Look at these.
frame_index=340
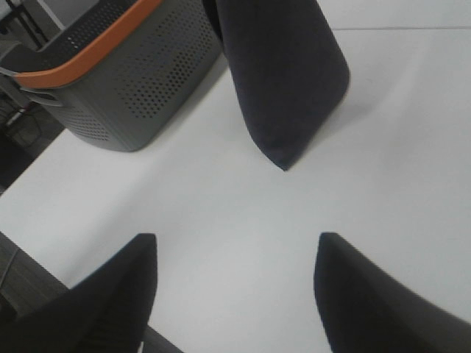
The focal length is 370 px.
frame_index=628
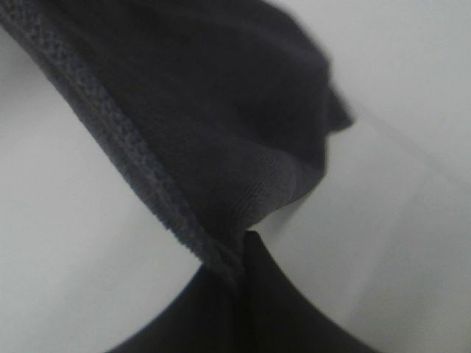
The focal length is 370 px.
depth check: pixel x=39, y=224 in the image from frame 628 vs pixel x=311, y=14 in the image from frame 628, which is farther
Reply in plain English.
Pixel x=311, y=14 in the image from frame 628.

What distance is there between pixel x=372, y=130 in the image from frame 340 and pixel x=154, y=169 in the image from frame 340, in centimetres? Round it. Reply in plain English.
I get 30 cm.

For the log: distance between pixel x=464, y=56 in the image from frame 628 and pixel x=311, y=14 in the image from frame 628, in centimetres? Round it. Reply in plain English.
Just about 15 cm.

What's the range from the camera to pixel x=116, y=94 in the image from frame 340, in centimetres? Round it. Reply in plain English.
The depth is 50 cm.

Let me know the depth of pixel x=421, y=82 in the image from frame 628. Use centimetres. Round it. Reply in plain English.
31 cm or so.

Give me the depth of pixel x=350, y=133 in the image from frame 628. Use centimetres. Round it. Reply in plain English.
That's 28 cm.

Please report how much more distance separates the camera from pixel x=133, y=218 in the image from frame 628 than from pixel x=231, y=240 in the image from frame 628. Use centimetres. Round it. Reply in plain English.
The gap is 13 cm.

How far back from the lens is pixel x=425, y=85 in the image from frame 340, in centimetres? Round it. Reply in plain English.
That's 44 cm.

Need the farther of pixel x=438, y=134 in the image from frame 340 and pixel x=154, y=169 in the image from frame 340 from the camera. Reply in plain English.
Pixel x=154, y=169 in the image from frame 340 sits farther back.

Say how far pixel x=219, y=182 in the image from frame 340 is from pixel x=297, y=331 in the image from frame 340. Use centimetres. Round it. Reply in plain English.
Somewhere around 21 cm.

